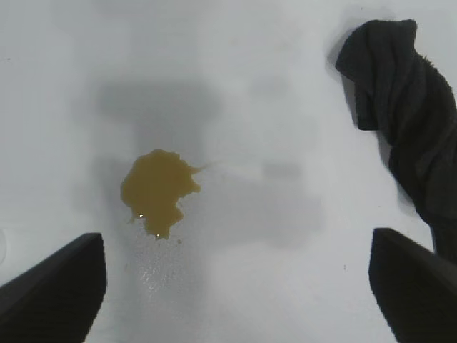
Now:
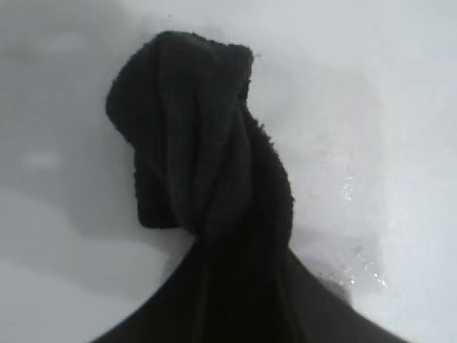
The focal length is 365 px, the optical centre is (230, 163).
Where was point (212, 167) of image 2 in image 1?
[403, 77]
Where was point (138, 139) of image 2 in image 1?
[358, 76]
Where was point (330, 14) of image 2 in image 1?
out of view
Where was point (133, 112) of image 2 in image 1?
[354, 64]
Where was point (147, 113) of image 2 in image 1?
[362, 62]
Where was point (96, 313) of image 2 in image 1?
[336, 179]
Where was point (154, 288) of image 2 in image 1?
[368, 163]
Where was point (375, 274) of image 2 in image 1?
out of view
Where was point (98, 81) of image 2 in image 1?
[324, 59]
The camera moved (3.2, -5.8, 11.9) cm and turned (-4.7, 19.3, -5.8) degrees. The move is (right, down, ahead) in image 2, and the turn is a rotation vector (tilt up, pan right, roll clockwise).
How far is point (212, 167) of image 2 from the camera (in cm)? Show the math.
Same point in image 1: (403, 77)
Lens distortion: small
With the camera's turn undone = (403, 77) rotated by (4.7, -19.3, 5.8) degrees = (279, 65)
Shift in y = 65 − 167 = -102 px
Pixels from centre = 65 − 163 = -98 px
Depth = (focal length × move down − pixels from centre × move ahead) / shift = (365 × (-5.8) − (-98) × 11.9) / (-102) = (-2117 − (-1166.2)) / (-102) = -950.8 / (-102) = 9.3 cm
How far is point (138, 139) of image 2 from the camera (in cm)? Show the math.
Same point in image 1: (358, 76)
Lens distortion: small
With the camera's turn undone = (358, 76) rotated by (4.7, -19.3, 5.8) degrees = (241, 57)
Shift in x = 241 − 138 = 103 px
Pixels from centre = 241 − 230 = 11 px
Depth = (focal length × move right − pixels from centre × move ahead) / shift = (365 × 3.2 − 11 × 11.9) / 103 = (1168 − 130.9) / 103 = 1037.1 / 103 = 10.1 cm
